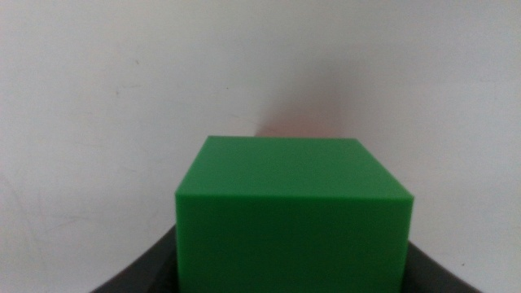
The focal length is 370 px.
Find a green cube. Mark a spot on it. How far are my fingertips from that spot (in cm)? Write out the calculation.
Where the fingertips would meet: pixel (277, 247), depth ≈ 11.9 cm
Green cube: pixel (294, 207), depth ≈ 8.2 cm
Forward = object depth − fingertip depth = 8.2 − 11.9 = -3.7 cm
Right of the fingertips ≈ 0.1 cm
Down from the fingertips ≈ -1.9 cm
Distance = √(forward² + right² + down²) = √((-3.7)² + 0.1² + (-1.9)²) = 4.2 cm
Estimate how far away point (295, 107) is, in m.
0.20
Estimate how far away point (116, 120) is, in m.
0.20
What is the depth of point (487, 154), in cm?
19.9
